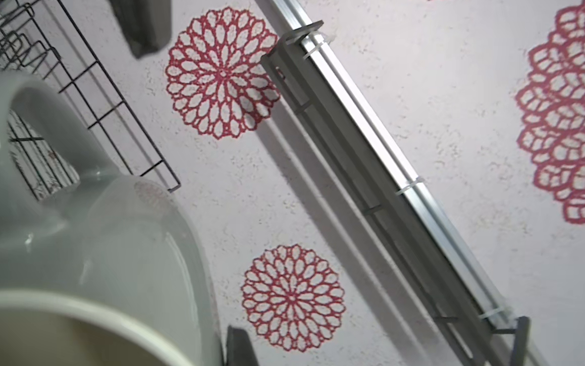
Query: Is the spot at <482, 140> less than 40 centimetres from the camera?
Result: no
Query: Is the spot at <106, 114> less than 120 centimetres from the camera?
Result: yes
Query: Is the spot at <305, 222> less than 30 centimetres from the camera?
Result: no
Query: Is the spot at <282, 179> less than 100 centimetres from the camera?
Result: yes
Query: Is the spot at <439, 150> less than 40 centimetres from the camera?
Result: no
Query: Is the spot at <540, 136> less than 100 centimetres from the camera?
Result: yes
